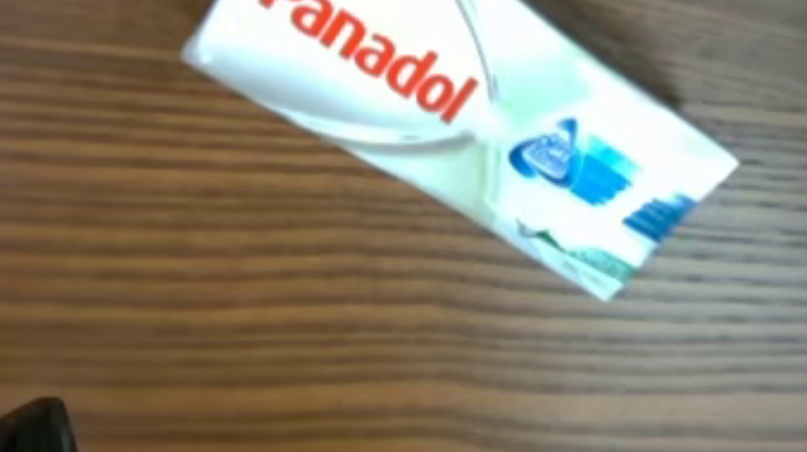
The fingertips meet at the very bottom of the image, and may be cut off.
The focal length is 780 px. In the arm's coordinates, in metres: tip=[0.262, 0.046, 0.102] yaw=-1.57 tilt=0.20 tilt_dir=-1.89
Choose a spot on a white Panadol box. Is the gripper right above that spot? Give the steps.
White Panadol box: at (365, 32)
Going straight down, the gripper lands at: (393, 132)
Gap right in the image ≈ -0.005 m
Gap up in the image ≈ 0.024 m
Image right, in the arm's axes = (cos(yaw), sin(yaw)) = (cos(-1.57), sin(-1.57)) = (0.001, -1.000)
Image up, in the arm's axes = (-sin(yaw), cos(yaw)) = (1.000, 0.001)
Move = gap right · image right + gap up · image up = -0.005 · (0.001, -1.000) + 0.024 · (1.000, 0.001) = (0.024, 0.005) m
Goal = tip + move = (0.262, 0.046) + (0.024, 0.005) = (0.286, 0.051) m
Distance to move = √(0.024² + 0.005²) = 0.025 m
Lined up (within 0.02 m)? 0.025 ≥ 0.02, so no
